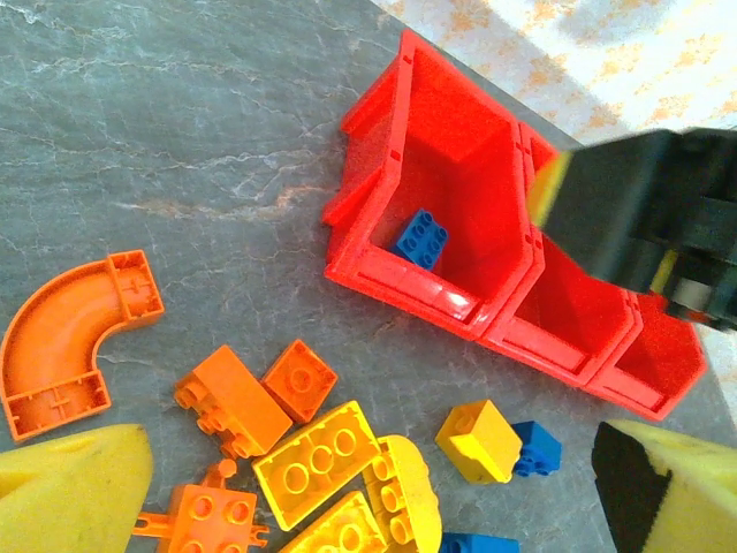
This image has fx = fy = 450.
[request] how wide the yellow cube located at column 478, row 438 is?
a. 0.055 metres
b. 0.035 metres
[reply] a. 0.055 metres
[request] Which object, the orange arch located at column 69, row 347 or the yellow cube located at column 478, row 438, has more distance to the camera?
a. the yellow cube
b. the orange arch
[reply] a. the yellow cube
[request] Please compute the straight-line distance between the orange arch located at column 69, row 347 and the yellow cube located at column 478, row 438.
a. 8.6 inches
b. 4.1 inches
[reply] a. 8.6 inches
